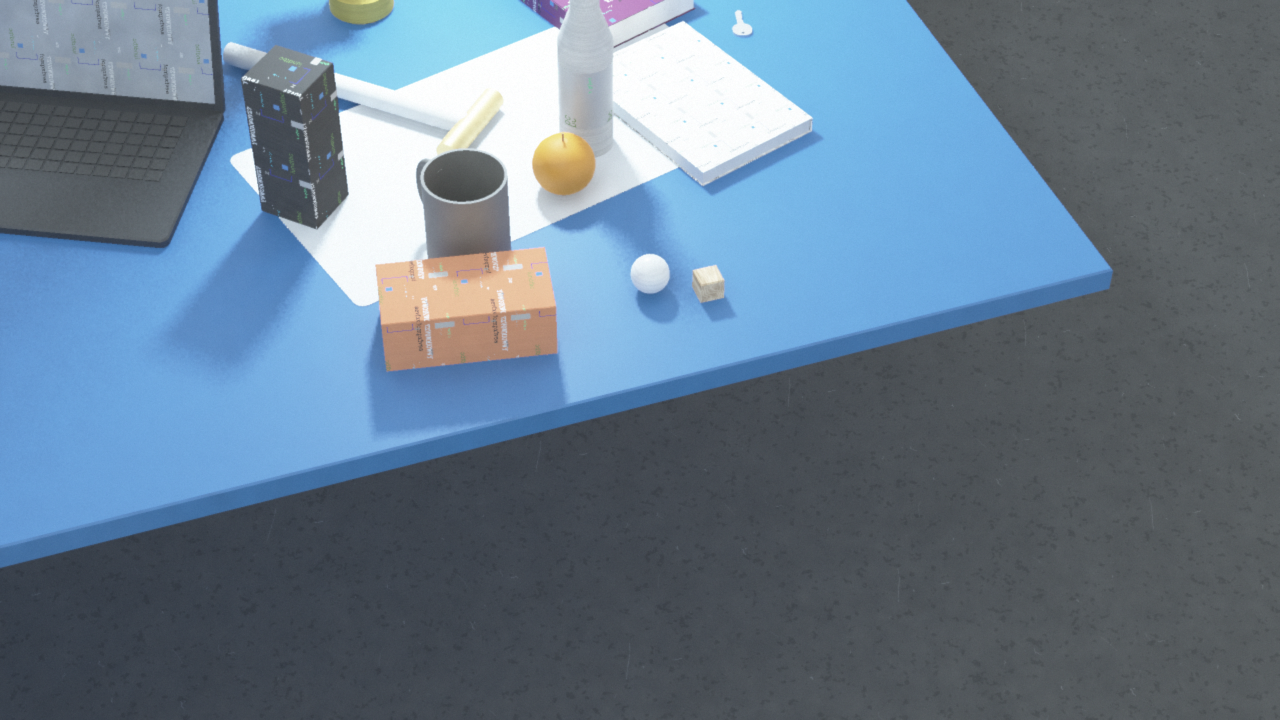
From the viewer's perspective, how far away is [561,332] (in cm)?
212.4

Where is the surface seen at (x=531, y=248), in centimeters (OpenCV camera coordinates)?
(-10.8, -11.1, 211.8)

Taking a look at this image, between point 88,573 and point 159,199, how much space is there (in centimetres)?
76.8

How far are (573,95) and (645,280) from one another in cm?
24.8

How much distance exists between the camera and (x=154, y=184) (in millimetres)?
2266

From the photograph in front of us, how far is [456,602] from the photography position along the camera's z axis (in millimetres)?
2794

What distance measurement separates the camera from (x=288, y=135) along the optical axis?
215.4cm

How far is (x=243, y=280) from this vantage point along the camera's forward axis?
217.7 cm

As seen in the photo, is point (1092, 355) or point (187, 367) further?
point (1092, 355)

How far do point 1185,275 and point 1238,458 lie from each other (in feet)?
1.255

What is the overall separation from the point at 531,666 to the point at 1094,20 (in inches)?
66.91

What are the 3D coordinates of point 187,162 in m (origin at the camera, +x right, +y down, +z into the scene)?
(-0.489, -0.213, 2.293)

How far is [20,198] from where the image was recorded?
2.249m

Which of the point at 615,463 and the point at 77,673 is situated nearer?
the point at 77,673

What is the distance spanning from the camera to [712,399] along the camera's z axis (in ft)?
10.048

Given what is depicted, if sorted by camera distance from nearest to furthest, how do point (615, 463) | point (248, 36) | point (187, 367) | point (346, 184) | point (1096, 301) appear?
point (187, 367)
point (346, 184)
point (248, 36)
point (615, 463)
point (1096, 301)

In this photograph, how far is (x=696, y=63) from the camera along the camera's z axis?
94.93 inches
